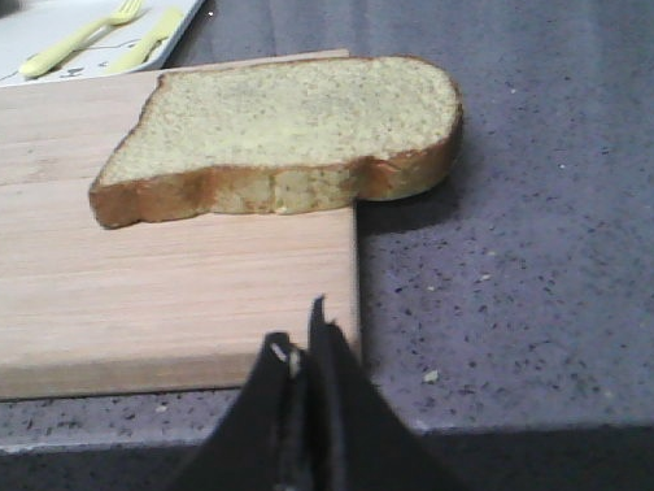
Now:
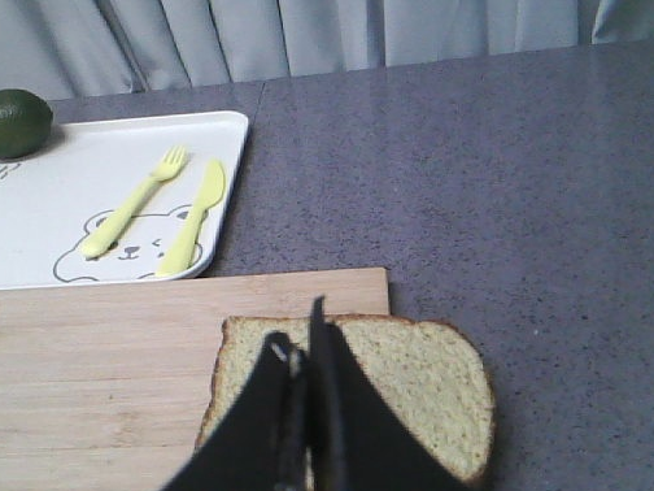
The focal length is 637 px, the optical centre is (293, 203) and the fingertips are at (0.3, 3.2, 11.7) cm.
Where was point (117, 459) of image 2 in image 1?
[27, 190]
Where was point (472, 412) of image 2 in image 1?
[434, 107]
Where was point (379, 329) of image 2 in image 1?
[334, 66]
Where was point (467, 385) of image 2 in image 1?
[430, 92]
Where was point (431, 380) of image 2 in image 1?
[388, 91]
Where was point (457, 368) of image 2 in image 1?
[419, 83]
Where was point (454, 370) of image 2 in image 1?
[416, 84]
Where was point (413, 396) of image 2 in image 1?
[367, 102]
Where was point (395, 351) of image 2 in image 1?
[350, 77]
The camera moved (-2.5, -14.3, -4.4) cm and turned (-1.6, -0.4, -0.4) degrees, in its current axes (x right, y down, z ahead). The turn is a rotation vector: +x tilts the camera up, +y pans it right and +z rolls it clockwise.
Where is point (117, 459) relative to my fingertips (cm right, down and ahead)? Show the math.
Match in image 1: (27, 190)
Lens distortion: small
Corrected for the turn = (27, 190) rotated by (1.6, 0.4, 0.4) degrees = (32, 170)
Parallax in y = 170 − 459 = -289 px
Pixels from centre = 170 − 203 = -33 px
Depth = (focal length × move down − pixels from centre × move ahead) ÷ parallax = (637 × (-14.3) − (-33) × (-4.4)) ÷ (-289) = (-9109.1 − 145.2) ÷ (-289) = -9254.3 ÷ (-289) = 32.0 cm
Right of the camera ≈ -8.7 cm
Down from the camera ≈ 12.7 cm
Offset = (right, down, depth) − fingertips = (-8.7, 12.7, 32.0) − (0.3, 3.2, 11.7) = (-9.0, 9.5, 20.3) cm
Between the fingers? no
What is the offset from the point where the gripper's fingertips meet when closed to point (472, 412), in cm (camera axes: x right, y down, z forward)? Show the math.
Match in image 1: (434, 107)
Lens distortion: small
Corrected for the turn = (434, 107) rotated by (1.6, 0.4, 0.4) degrees = (440, 90)
Parallax in y = 90 − 412 = -322 px
Pixels from centre = 90 − 203 = -113 px
Depth = (focal length × move down − pixels from centre × move ahead) ÷ parallax = (637 × (-14.3) − (-113) × (-4.4)) ÷ (-322) = (-9109.1 − 497.2) ÷ (-322) = -9606.3 ÷ (-322) = 29.8 cm
Right of the camera = (x − centre x) × depth ÷ focal length = (472 − 293) × 29.8 ÷ 637 = 8.4 cm
Down from the camera = (y − centre y) × depth ÷ focal length = (412 − 203) × 29.8 ÷ 637 = 9.8 cm
Offset = (right, down, depth) − fingertips = (8.4, 9.8, 29.8) − (0.3, 3.2, 11.7) = (8.1, 6.6, 18.1) cm
Between the fingers? no
